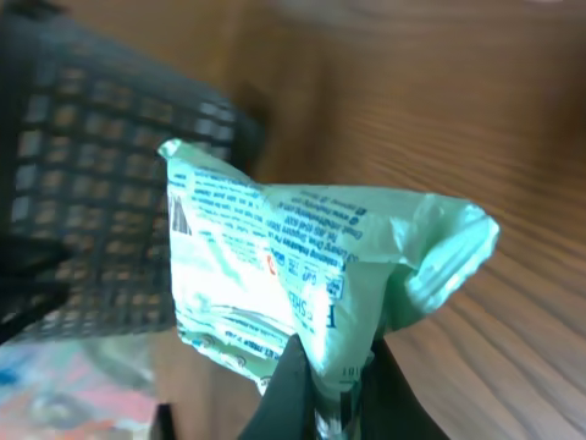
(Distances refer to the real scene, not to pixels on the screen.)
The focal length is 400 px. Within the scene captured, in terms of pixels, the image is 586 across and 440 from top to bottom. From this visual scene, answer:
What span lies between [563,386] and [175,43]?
905 mm

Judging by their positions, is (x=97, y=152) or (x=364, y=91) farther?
(x=97, y=152)

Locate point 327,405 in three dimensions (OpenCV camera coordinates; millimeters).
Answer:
(7, 37, 78)

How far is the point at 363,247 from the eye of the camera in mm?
78

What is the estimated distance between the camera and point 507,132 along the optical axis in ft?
0.649

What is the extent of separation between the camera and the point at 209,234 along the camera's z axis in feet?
0.398

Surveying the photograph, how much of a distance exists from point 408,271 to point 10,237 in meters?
0.428

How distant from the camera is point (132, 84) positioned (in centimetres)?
43.3

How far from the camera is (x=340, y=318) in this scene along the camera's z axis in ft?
0.249

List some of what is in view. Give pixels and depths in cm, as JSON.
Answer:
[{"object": "packet", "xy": [292, 275], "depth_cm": 8.6}]

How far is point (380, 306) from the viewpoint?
0.256 ft

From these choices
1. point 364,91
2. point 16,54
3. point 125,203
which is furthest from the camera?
point 125,203

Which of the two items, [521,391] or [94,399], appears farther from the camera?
[94,399]

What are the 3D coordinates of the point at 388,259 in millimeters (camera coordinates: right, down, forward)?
(19, 8, 78)

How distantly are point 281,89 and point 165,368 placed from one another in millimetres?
542

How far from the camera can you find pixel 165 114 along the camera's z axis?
17.78 inches

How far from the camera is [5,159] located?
1.310 ft

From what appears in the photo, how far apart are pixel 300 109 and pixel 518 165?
0.280 meters
